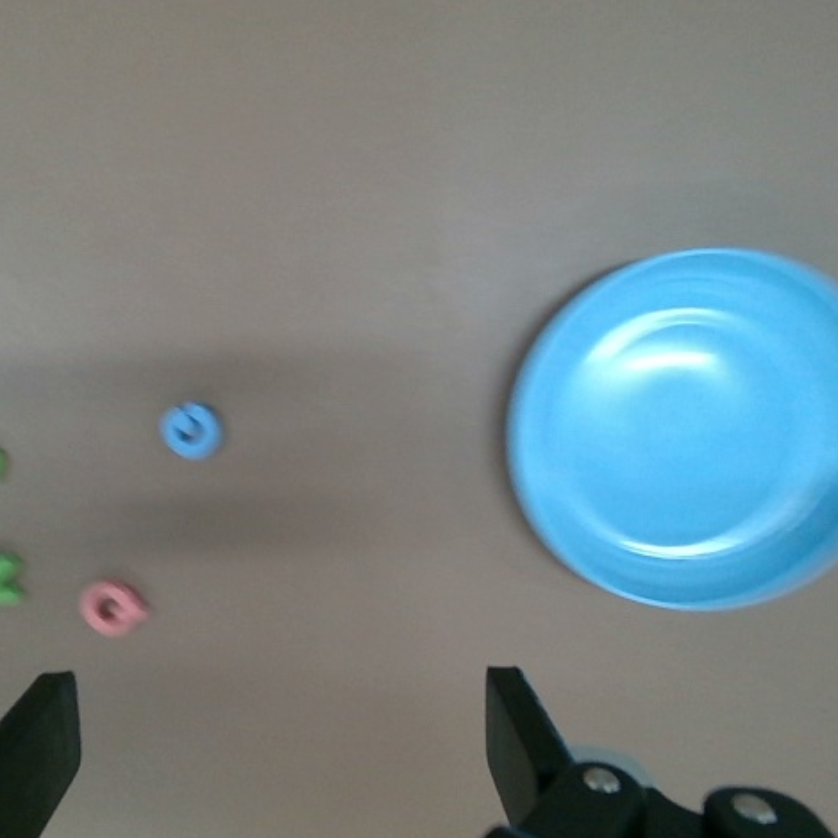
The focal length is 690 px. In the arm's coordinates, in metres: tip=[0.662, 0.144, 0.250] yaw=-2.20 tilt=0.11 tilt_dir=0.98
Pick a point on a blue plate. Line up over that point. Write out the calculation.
Blue plate: at (699, 427)
Where the gripper would land: (351, 478)
Offset right in the picture ≈ 0.198 m
Offset up in the picture ≈ 0.030 m
Picture right, in the arm's axes = (cos(yaw), sin(yaw)) = (cos(-2.20), sin(-2.20)) = (-0.589, -0.808)
Picture up, in the arm's axes = (-sin(yaw), cos(yaw)) = (0.808, -0.589)
Move = offset right · picture right + offset up · picture up = 0.198 · (-0.589, -0.808) + 0.030 · (0.808, -0.589) = (-0.092, -0.178) m
New position = tip + move = (0.662, 0.144) + (-0.092, -0.178) = (0.570, -0.034) m
Distance to move = √((-0.092)² + (-0.178)²) = 0.200 m
Already lined up (within 0.02 m)? 0.200 ≥ 0.02, so no
